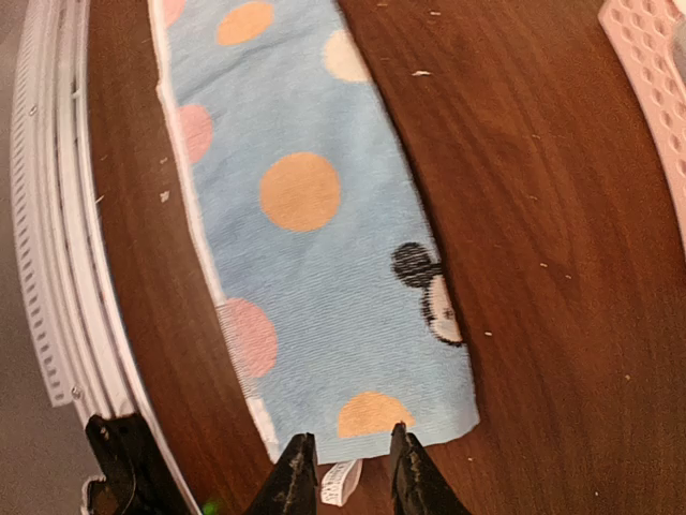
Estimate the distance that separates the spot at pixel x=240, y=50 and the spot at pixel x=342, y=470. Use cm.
Around 27.2 cm.
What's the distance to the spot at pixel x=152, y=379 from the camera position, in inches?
The camera is 8.4 in from the spot at pixel x=152, y=379.
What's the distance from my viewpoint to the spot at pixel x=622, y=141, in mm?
Depth: 170 mm.
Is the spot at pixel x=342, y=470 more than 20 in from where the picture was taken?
No.
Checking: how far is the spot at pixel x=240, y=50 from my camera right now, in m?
Looks like 0.214 m.
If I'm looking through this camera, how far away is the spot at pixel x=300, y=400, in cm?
Roughly 18.9 cm.
